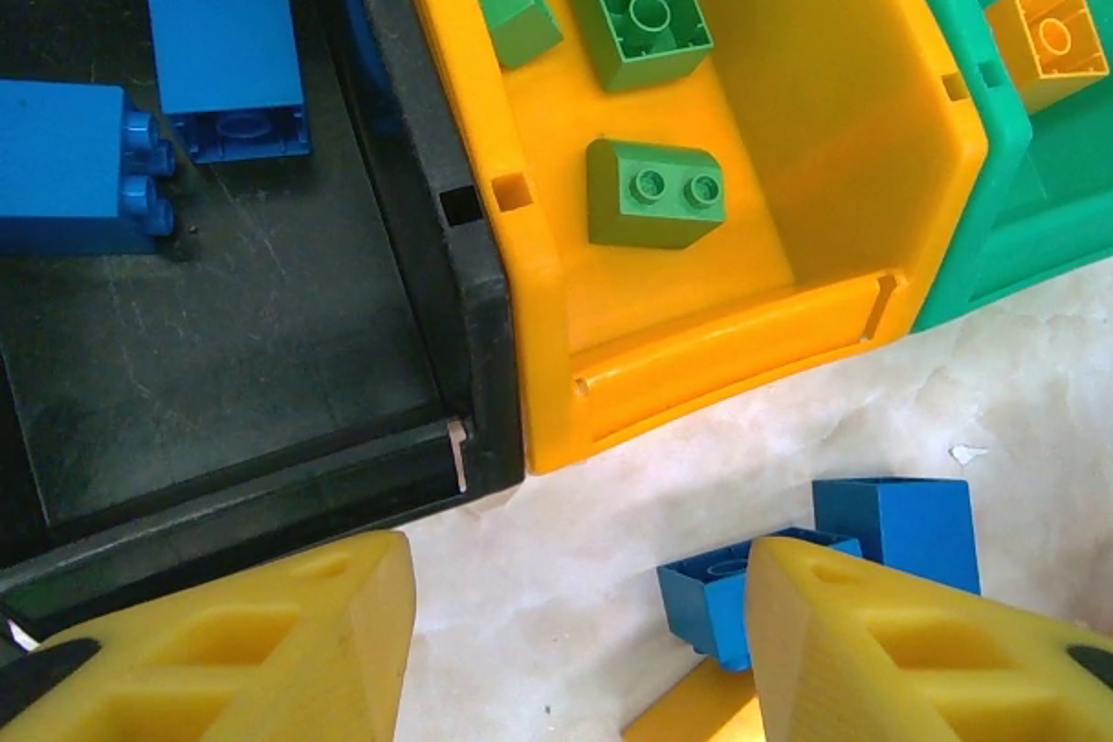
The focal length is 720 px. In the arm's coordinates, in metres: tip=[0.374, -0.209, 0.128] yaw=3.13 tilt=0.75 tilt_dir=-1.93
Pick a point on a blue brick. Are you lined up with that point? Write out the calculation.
Blue brick: pixel (222, 22)
Spot straight below the gripper: (457, 525)
Offset right in the picture ≈ -0.067 m
Offset up in the picture ≈ 0.119 m
Picture right, in the arm's axes = (cos(yaw), sin(yaw)) = (cos(3.13), sin(3.13)) = (-1.000, 0.012)
Picture up, in the arm's axes = (-sin(yaw), cos(yaw)) = (-0.012, -1.000)
Move = offset right × picture right + offset up × picture up = -0.067 × (-1.000, 0.012) + 0.119 × (-0.012, -1.000) = (0.066, -0.120) m
Target = tip + move = (0.374, -0.209) + (0.066, -0.120) = (0.440, -0.329) m
Distance to move = √(0.066² + (-0.120)²) = 0.137 m
Lined up (within 0.02 m)? 0.137 ≥ 0.02, so no
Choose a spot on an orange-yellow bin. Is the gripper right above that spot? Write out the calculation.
Orange-yellow bin: pixel (833, 110)
Spot straight below the gripper: (457, 525)
Offset right in the picture ≈ 0.093 m
Offset up in the picture ≈ 0.113 m
Picture right, in the arm's axes = (cos(yaw), sin(yaw)) = (cos(3.13), sin(3.13)) = (-1.000, 0.012)
Picture up, in the arm's axes = (-sin(yaw), cos(yaw)) = (-0.012, -1.000)
Move = offset right × picture right + offset up × picture up = 0.093 × (-1.000, 0.012) + 0.113 × (-0.012, -1.000) = (-0.094, -0.112) m
Target = tip + move = (0.374, -0.209) + (-0.094, -0.112) = (0.280, -0.321) m
Distance to move = √((-0.094)² + (-0.112)²) = 0.146 m
Lined up (within 0.02 m)? 0.146 ≥ 0.02, so no
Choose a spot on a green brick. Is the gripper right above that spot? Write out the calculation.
Green brick: pixel (646, 32)
Spot straight below the gripper: (457, 525)
Offset right in the picture ≈ 0.045 m
Offset up in the picture ≈ 0.144 m
Picture right, in the arm's axes = (cos(yaw), sin(yaw)) = (cos(3.13), sin(3.13)) = (-1.000, 0.012)
Picture up, in the arm's axes = (-sin(yaw), cos(yaw)) = (-0.012, -1.000)
Move = offset right × picture right + offset up × picture up = 0.045 × (-1.000, 0.012) + 0.144 × (-0.012, -1.000) = (-0.047, -0.143) m
Target = tip + move = (0.374, -0.209) + (-0.047, -0.143) = (0.327, -0.352) m
Distance to move = √((-0.047)² + (-0.143)²) = 0.151 m
Lined up (within 0.02 m)? 0.151 ≥ 0.02, so no
